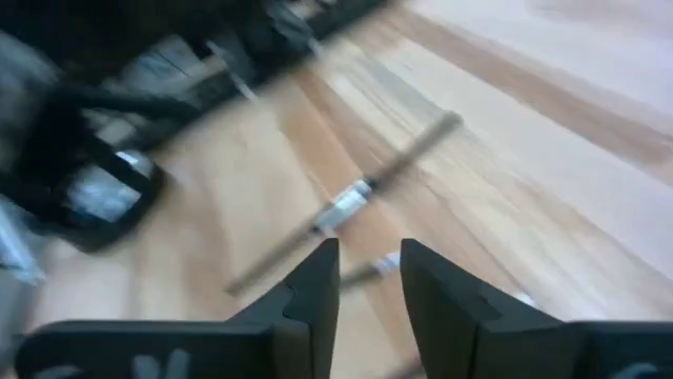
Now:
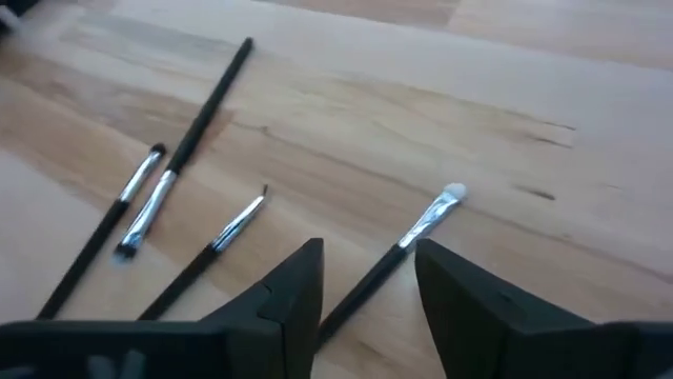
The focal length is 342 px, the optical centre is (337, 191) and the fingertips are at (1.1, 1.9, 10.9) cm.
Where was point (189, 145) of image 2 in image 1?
[378, 181]
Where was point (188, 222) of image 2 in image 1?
[369, 242]
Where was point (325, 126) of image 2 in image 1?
[488, 217]
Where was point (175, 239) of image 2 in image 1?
[357, 250]
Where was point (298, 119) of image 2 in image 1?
[471, 201]
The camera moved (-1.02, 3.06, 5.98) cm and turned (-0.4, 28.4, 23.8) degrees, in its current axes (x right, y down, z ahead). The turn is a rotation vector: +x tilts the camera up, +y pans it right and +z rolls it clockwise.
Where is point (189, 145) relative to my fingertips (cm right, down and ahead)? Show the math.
Match in image 1: (378, 181)
Lens distortion: small
Without the rotation = (378, 181) rotated by (0.4, -28.4, -23.8) degrees = (198, 198)
Disparity in y = 198 - 145 = 53 px
Pixels from centre = 198 - 191 = 7 px
Depth = (focal length · move down - pixels from centre · move ahead) / disparity = (342 · 3.06 - 7 · 5.98) / 53 = (1046.52 - 41.86) / 53 = 1004.66 / 53 = 19.0 cm
Right of the camera = (x - centre x) · depth / focal length = (189 - 337) · 19.0 / 342 = -8.2 cm
Down from the camera = (y - centre y) · depth / focal length = (145 - 191) · 19.0 / 342 = -2.6 cm
Offset = (right, down, depth) - fingertips = (-8.2, -2.6, 19.0) - (1.1, 1.9, 10.9) = (-9.3, -4.5, 8.1) cm
Would closing now pinch that exact spot? no
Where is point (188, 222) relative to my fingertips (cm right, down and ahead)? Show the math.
Match in image 1: (369, 242)
Lens distortion: small
Without the rotation = (369, 242) rotated by (0.4, -28.4, -23.8) degrees = (217, 261)
Disparity in y = 261 - 222 = 39 px
Pixels from centre = 261 - 191 = 70 px
Depth = (focal length · move down - pixels from centre · move ahead) / disparity = (342 · 3.06 - 70 · 5.98) / 39 = (1046.52 - 418.6) / 39 = 627.92 / 39 = 16.1 cm
Right of the camera = (x - centre x) · depth / focal length = (188 - 337) · 16.1 / 342 = -7.0 cm
Down from the camera = (y - centre y) · depth / focal length = (222 - 191) · 16.1 / 342 = 1.5 cm
Offset = (right, down, depth) - fingertips = (-7.0, 1.5, 16.1) - (1.1, 1.9, 10.9) = (-8.1, -0.4, 5.2) cm
Would closing now pinch that exact spot? no
